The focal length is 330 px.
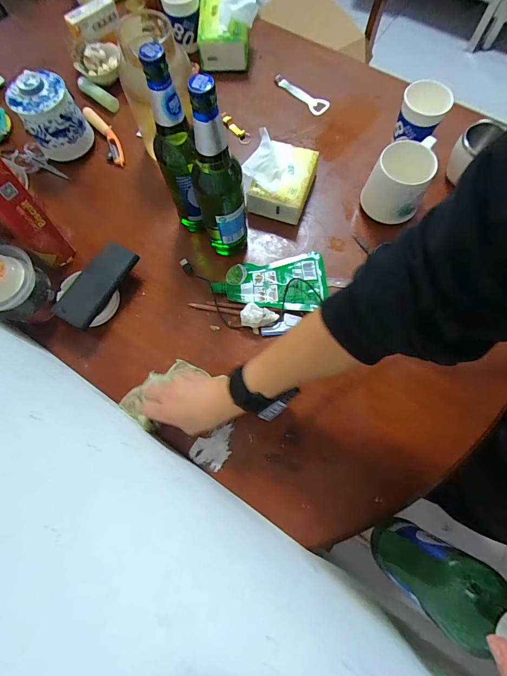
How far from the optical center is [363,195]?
0.570 meters

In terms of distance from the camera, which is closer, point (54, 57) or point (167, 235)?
point (167, 235)

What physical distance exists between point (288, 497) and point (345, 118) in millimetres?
707

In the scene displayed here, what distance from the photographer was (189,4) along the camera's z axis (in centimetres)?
61.8

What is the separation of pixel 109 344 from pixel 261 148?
0.415 m

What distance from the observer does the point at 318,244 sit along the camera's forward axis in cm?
57.7

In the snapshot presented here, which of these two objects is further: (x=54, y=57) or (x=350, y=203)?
(x=54, y=57)

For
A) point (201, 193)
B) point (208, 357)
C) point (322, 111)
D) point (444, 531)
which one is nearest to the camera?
point (201, 193)

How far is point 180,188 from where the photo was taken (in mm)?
490

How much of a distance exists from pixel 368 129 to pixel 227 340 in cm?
51.2

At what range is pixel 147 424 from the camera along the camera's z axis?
46.5cm

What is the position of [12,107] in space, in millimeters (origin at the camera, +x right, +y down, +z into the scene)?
(-394, -377, 534)

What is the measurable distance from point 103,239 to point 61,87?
24.8 cm

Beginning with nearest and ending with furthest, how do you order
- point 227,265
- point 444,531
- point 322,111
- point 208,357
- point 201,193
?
1. point 201,193
2. point 208,357
3. point 227,265
4. point 322,111
5. point 444,531

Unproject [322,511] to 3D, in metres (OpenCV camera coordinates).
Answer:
(0.095, 0.240, 0.452)

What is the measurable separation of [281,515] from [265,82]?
80.2 cm

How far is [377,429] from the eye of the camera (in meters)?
0.479

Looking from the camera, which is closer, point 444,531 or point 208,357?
point 208,357

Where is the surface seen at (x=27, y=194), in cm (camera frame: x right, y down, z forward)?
(-31.1, -19.7, 45.0)

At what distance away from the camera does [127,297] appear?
21.91 inches

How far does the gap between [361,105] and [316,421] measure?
634 millimetres

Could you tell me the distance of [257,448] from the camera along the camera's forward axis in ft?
1.581

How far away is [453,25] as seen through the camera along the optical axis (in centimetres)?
154.4
